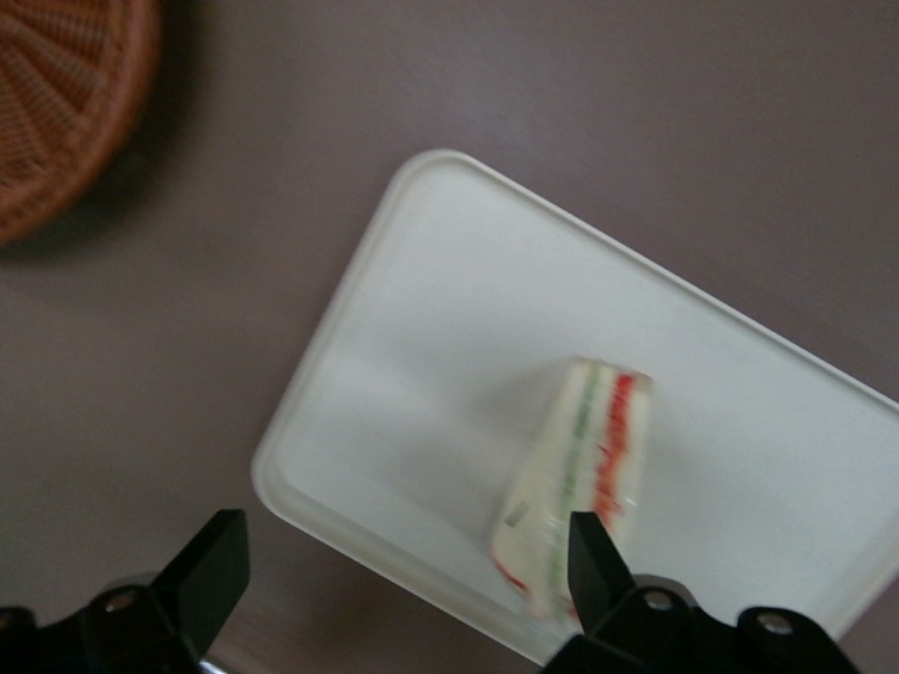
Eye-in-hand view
Lining up the fingers on the tray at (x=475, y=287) means moving them 2.7 cm to the right and 5.8 cm up.
Judging by eye, the tray is 33.1 cm from the camera.
